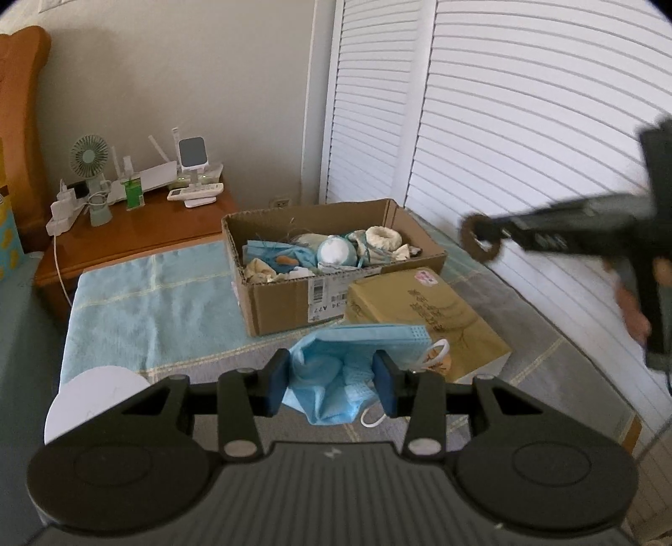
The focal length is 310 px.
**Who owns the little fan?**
The photo can't tell me who owns the fan.

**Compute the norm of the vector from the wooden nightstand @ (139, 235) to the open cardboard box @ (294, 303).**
About 17.5 inches.

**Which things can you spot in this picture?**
I can spot a blue face mask, an open cardboard box of cloth items, a gold-coloured box, a small fan, a green bottle, a power adapter with a cable, a wooden nightstand, white louvred doors and black gripper parts.

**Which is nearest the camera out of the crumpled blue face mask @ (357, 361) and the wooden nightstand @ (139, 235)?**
The crumpled blue face mask.

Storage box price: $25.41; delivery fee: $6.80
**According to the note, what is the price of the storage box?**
$25.41

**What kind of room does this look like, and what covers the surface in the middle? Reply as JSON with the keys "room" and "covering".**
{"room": "bedroom", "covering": "blue and grey cloth"}

